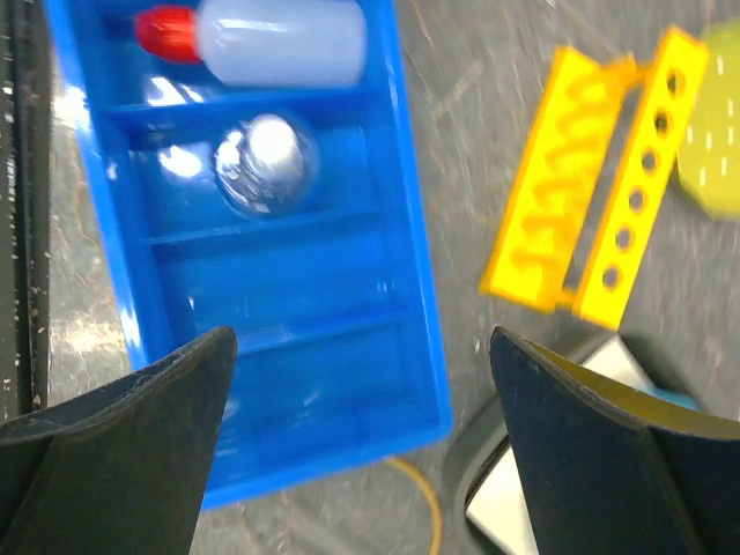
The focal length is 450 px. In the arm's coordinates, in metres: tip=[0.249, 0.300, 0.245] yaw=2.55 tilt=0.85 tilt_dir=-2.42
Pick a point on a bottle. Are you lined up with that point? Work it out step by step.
Bottle: pixel (263, 43)
Where the gripper would land, going straight down: (288, 291)
Gap right in the image ≈ -0.020 m
Gap up in the image ≈ 0.170 m
Image right, in the arm's axes = (cos(yaw), sin(yaw)) = (cos(2.55), sin(2.55)) = (-0.830, 0.558)
Image up, in the arm's axes = (-sin(yaw), cos(yaw)) = (-0.558, -0.830)
Move = gap right × image right + gap up × image up = -0.020 × (-0.830, 0.558) + 0.170 × (-0.558, -0.830) = (-0.078, -0.152) m
Goal = tip + move = (0.249, 0.300) + (-0.078, -0.152) = (0.171, 0.148) m
Length of the move = √((-0.078)² + (-0.152)²) = 0.171 m
Lined up (within 0.02 m)? 0.171 ≥ 0.02, so no
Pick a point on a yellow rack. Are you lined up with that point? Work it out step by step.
Yellow rack: pixel (576, 118)
Where the gripper would land, going straight down: (288, 291)
Gap right in the image ≈ 0.263 m
Gap up in the image ≈ 0.152 m
Image right, in the arm's axes = (cos(yaw), sin(yaw)) = (cos(2.55), sin(2.55)) = (-0.830, 0.558)
Image up, in the arm's axes = (-sin(yaw), cos(yaw)) = (-0.558, -0.830)
Move = gap right × image right + gap up × image up = 0.263 × (-0.830, 0.558) + 0.152 × (-0.558, -0.830) = (-0.303, 0.021) m
Goal = tip + move = (0.249, 0.300) + (-0.303, 0.021) = (-0.054, 0.321) m
Length of the move = √((-0.303)² + 0.021²) = 0.304 m
Lined up (within 0.02 m)? 0.304 ≥ 0.02, so no
